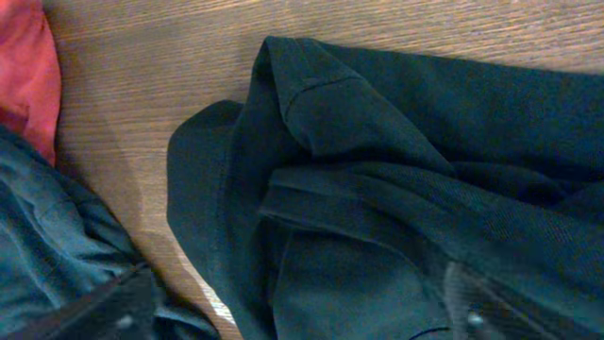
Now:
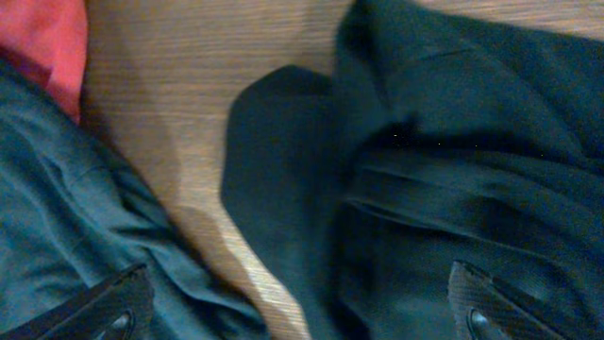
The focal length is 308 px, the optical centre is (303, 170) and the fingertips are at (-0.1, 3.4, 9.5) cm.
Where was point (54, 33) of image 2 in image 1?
[30, 88]
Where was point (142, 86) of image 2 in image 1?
[107, 127]
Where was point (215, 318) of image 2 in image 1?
[172, 333]
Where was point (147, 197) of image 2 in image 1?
[112, 225]
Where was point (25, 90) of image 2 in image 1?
[1, 137]
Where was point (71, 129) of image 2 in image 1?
[41, 169]
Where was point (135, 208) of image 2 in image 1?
[99, 235]
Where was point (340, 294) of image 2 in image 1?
[270, 300]
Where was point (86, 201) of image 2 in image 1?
[54, 232]
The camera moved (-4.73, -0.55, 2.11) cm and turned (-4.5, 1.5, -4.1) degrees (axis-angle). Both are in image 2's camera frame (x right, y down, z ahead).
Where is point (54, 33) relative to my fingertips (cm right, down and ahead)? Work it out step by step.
Match in image 1: (30, 88)
Lens distortion: small
With the camera's turn undone = (30, 88) rotated by (4.5, -1.5, 4.1) degrees = (15, 38)
Disparity in x = 15 - 54 = -39 px
Pixels from centre = 15 - 303 = -288 px
Depth = (focal length × move right - pixels from centre × move ahead) / disparity = (308 × (-4.73) - (-288) × 2.11) / (-39) = (-1456.84 - (-607.68)) / (-39) = -849.16 / (-39) = 21.8 cm
Right of the camera ≈ -17.9 cm
Down from the camera ≈ -9.9 cm
Offset = (right, down, depth) - fingertips = (-17.9, -9.9, 21.8) - (-0.1, 3.4, 9.5) = (-17.8, -13.3, 12.3) cm
If I closed now, would that point be between the fingertips? no
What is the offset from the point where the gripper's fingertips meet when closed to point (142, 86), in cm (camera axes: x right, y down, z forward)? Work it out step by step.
Match in image 1: (107, 127)
Lens distortion: small
With the camera's turn undone = (107, 127) rotated by (4.5, -1.5, 4.1) degrees = (97, 86)
Disparity in x = 97 - 142 = -45 px
Pixels from centre = 97 - 303 = -206 px
Depth = (focal length × move right - pixels from centre × move ahead) / disparity = (308 × (-4.73) - (-206) × 2.11) / (-45) = (-1456.84 - (-434.66)) / (-45) = -1022.18 / (-45) = 22.7 cm
Right of the camera ≈ -12.0 cm
Down from the camera ≈ -6.3 cm
Offset = (right, down, depth) - fingertips = (-12.0, -6.3, 22.7) - (-0.1, 3.4, 9.5) = (-11.9, -9.7, 13.2) cm
If I closed now, would that point be between the fingertips? no
